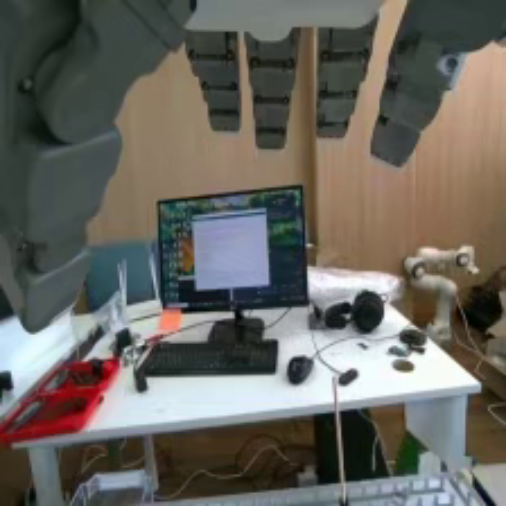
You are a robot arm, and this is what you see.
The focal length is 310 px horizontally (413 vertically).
longest side of the monitor:
53cm.
